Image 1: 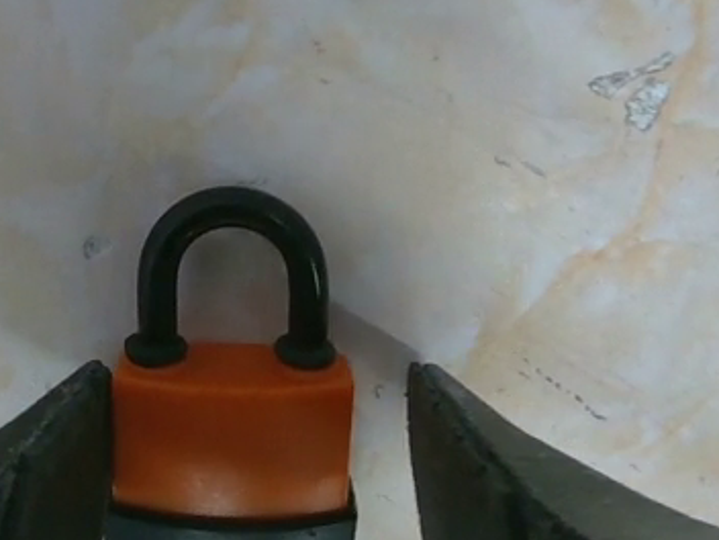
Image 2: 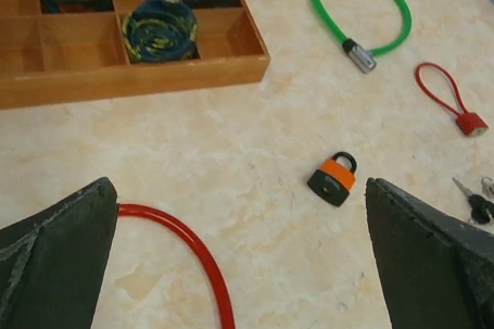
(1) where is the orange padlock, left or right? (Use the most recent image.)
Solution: right
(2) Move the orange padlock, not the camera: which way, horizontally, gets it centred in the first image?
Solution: right
